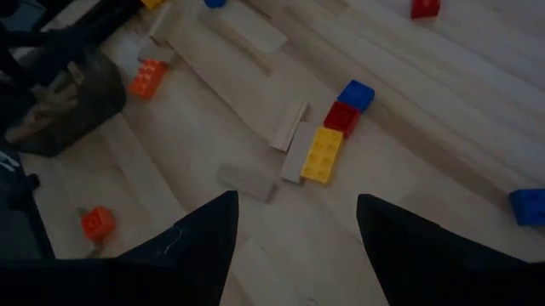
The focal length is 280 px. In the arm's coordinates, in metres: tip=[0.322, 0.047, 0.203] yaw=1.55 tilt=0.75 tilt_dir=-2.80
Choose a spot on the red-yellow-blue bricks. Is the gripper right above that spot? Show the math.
Red-yellow-blue bricks: at (335, 135)
Going straight down, the gripper lands at: (345, 232)
Error right in the image ≈ -0.002 m
Error up in the image ≈ 0.109 m
Image right, in the arm's axes = (cos(yaw), sin(yaw)) = (cos(1.55), sin(1.55)) = (0.021, 1.000)
Image up, in the arm's axes = (-sin(yaw), cos(yaw)) = (-1.000, 0.021)
Move = error right · image right + error up · image up = -0.002 · (0.021, 1.000) + 0.109 · (-1.000, 0.021) = (-0.109, 0.000) m
New position = tip + move = (0.322, 0.047) + (-0.109, 0.000) = (0.213, 0.047) m
Length of the move = √((-0.109)² + 0.000²) = 0.109 m
Lined up (within 0.02 m)? 0.109 ≥ 0.02, so no
